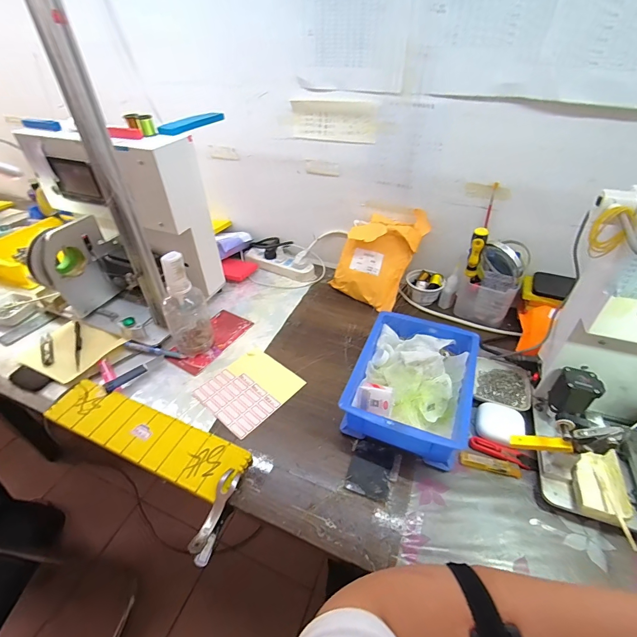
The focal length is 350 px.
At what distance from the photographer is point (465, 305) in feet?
2.440

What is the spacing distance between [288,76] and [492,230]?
517 mm

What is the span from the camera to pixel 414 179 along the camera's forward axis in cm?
70.7

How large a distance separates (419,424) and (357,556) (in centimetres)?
20.2

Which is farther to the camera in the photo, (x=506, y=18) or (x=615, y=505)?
(x=506, y=18)

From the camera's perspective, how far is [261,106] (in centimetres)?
75.6

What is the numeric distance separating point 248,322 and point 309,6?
0.597 meters

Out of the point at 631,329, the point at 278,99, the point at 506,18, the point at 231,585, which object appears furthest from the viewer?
the point at 231,585

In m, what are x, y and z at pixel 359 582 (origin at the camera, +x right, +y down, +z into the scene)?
(0.035, 0.225, 0.298)

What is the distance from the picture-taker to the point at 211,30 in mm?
715

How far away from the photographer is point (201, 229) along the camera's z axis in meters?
0.718

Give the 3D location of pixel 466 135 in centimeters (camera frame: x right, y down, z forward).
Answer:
(26.8, -33.0, 62.9)

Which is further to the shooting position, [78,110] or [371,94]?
[371,94]

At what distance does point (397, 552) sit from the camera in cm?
42.9

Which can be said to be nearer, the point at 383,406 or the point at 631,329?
the point at 631,329

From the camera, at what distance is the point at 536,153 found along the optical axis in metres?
0.580

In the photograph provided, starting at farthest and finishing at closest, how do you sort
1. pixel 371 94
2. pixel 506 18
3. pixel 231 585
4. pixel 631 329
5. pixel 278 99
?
pixel 231 585 → pixel 278 99 → pixel 371 94 → pixel 506 18 → pixel 631 329

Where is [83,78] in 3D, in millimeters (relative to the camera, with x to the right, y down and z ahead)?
(-303, -309, 450)

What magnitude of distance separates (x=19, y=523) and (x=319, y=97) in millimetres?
1038

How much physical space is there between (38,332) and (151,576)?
732mm

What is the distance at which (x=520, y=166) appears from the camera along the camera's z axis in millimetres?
611

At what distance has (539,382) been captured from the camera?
0.552 metres

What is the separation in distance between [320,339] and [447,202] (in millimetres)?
379
